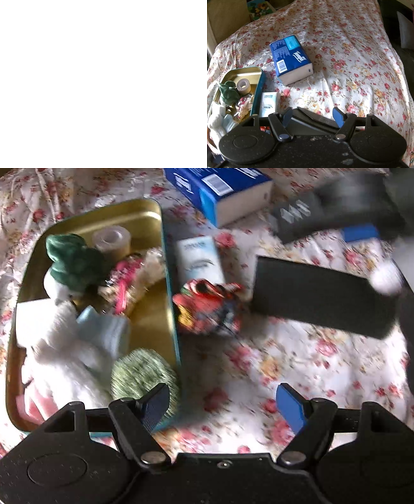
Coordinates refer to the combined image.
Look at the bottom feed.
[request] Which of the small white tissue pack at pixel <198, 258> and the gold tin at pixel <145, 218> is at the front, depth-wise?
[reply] The small white tissue pack, by the look of it.
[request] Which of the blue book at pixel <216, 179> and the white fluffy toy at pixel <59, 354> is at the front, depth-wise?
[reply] The white fluffy toy, by the look of it.
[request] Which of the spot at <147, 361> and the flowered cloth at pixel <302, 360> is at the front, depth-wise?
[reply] The spot at <147, 361>, by the look of it.
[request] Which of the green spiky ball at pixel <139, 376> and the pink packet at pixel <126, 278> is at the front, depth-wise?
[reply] The green spiky ball, by the look of it.
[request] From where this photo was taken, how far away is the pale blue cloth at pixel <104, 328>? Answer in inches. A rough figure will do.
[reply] Roughly 8 inches.
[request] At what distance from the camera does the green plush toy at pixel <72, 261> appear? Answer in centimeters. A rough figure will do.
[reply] Maybe 22 centimeters.
